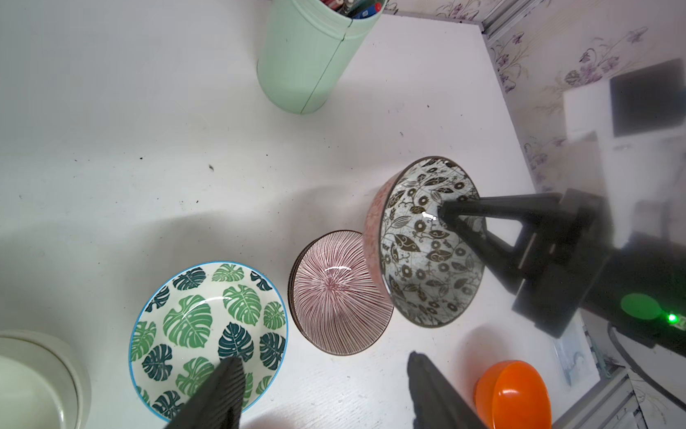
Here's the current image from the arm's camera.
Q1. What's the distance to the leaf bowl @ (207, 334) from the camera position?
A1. Approx. 10.3 in

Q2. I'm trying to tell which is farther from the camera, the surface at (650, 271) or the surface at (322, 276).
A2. The surface at (322, 276)

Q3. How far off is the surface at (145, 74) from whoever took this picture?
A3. Approx. 11.9 in

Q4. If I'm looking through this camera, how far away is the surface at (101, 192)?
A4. Approx. 10.4 in

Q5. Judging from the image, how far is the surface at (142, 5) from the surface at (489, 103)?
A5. Approx. 23.4 in

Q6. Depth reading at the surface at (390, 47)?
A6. Approx. 19.0 in

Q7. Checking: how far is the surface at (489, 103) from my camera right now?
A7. Approx. 22.5 in

